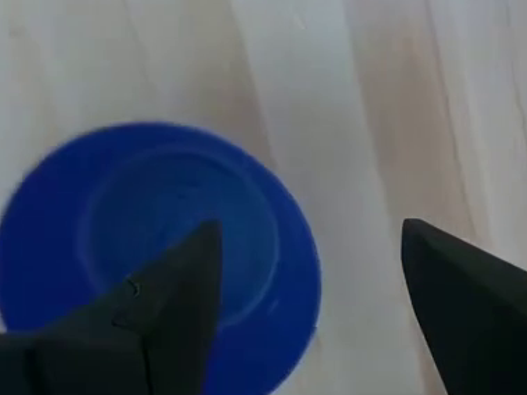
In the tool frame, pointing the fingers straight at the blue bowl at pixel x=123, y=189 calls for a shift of 73 mm to the left and 26 mm down.
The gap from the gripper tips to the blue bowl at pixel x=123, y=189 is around 112 mm.
